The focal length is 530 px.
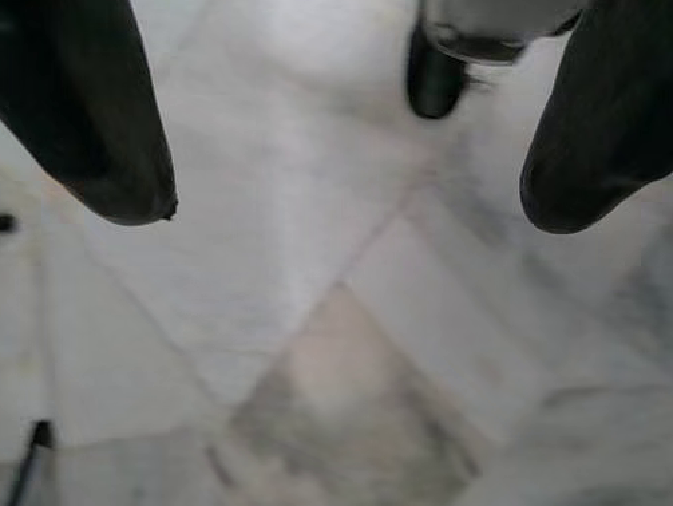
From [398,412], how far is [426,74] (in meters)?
0.41

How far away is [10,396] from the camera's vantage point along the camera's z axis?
739 millimetres

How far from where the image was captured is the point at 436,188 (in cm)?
63.4

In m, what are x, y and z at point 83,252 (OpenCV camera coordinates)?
(-0.313, -0.001, 0.660)

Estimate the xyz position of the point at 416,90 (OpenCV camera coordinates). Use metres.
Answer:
(0.090, -0.183, 0.600)

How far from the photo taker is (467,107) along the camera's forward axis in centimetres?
61.9

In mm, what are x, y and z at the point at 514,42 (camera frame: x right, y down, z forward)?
(93, -110, 277)

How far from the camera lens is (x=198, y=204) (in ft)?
2.11

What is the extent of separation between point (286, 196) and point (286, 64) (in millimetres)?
151

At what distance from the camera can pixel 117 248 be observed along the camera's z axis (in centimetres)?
65.6

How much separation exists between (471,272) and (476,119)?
181mm

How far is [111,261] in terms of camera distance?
2.162 feet

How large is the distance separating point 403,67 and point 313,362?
37.1cm

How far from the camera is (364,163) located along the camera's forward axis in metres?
0.63

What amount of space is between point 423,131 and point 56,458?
66.7 centimetres

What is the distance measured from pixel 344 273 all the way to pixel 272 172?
15.0cm

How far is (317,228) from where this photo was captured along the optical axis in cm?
64.5

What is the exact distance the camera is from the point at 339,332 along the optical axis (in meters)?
0.66
